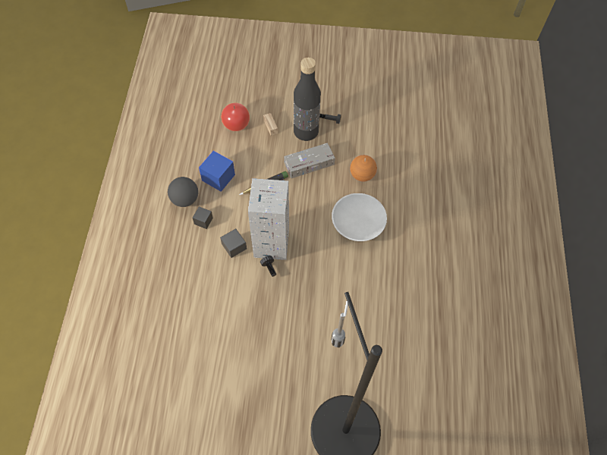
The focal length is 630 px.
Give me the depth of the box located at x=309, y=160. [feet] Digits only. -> 4.7
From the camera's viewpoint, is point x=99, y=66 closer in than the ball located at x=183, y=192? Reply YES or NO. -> NO
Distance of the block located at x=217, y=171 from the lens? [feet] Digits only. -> 4.5
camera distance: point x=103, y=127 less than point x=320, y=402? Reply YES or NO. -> NO
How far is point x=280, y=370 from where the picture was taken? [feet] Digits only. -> 4.0
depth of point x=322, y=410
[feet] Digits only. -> 3.9
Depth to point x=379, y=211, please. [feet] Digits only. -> 4.6
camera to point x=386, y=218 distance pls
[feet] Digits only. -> 4.5
